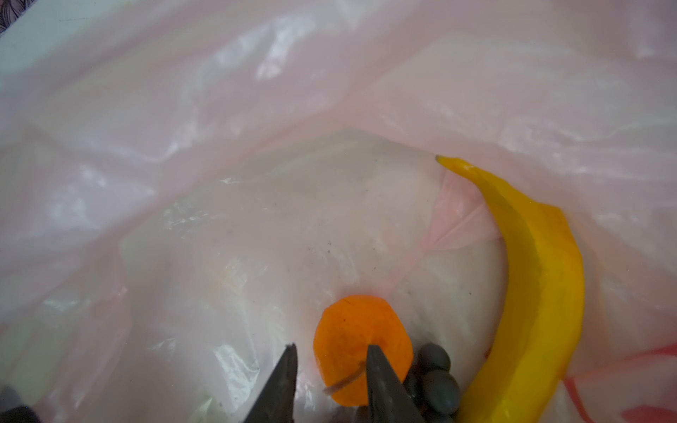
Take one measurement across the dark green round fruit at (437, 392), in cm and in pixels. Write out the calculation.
Physical size ≈ 1.9 cm
Edges: (423, 392), (460, 392)
Apparent size = 460 - 423 = 37 px
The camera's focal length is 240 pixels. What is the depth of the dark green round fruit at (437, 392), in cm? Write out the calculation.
Distance from the camera = focal length × physical size / apparent size = 240 × 1.9 / 37 = 12.3 cm
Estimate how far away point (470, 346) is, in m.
0.152
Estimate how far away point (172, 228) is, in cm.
17.6
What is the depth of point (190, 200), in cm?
18.1
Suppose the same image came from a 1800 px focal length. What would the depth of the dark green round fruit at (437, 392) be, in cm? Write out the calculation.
Distance from the camera = focal length × physical size / apparent size = 1800 × 1.9 / 37 = 92.4 cm
